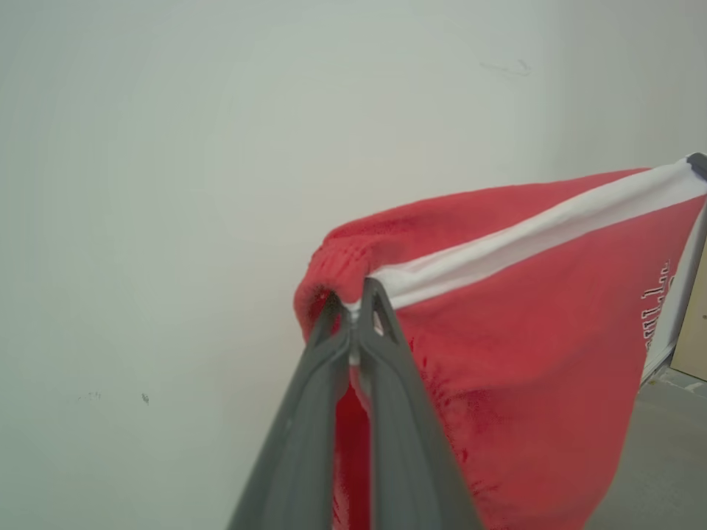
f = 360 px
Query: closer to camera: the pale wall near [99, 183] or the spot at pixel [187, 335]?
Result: The pale wall near [99, 183].
